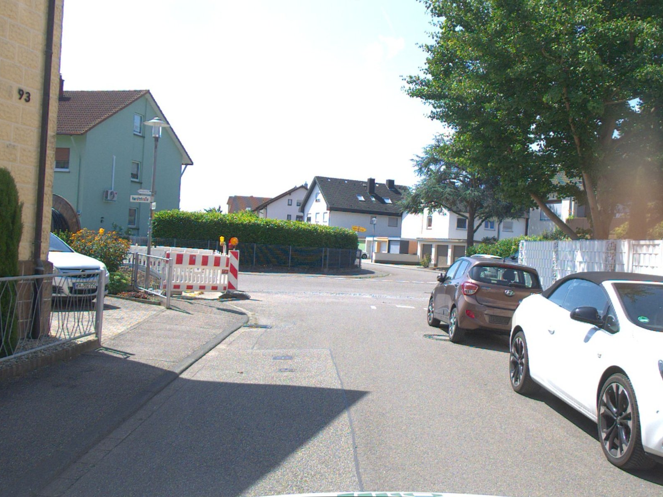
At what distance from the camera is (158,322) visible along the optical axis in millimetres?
11638

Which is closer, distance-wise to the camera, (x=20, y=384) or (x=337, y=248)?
(x=20, y=384)

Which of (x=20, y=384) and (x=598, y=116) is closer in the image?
(x=20, y=384)

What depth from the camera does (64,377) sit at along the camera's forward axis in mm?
7040

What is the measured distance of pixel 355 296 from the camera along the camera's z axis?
20215 millimetres

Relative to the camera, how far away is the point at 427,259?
192 ft

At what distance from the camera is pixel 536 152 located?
17.3 m

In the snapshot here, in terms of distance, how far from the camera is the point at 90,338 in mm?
9379

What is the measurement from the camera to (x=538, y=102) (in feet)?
48.3

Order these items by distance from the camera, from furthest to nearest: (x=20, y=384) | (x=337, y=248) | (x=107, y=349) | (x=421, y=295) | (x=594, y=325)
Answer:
(x=337, y=248) > (x=421, y=295) > (x=107, y=349) > (x=20, y=384) > (x=594, y=325)

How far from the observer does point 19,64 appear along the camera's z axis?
848cm

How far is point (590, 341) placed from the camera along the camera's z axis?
5.94 m

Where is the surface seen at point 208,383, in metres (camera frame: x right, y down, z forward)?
(-1.36, 1.43, 7.49)

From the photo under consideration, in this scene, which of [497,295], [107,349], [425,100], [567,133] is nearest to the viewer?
[107,349]

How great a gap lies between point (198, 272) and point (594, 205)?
11.6 meters

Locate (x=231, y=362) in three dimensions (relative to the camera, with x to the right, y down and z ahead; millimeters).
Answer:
(-1304, 1423, 8831)

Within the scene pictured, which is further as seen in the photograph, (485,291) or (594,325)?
(485,291)

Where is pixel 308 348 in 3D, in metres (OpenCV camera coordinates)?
(-0.34, 1.45, 10.15)

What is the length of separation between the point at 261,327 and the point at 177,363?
4670mm

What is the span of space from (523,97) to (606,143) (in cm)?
359

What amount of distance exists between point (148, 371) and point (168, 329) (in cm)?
341

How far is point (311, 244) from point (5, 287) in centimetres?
2870

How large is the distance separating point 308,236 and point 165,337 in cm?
2539
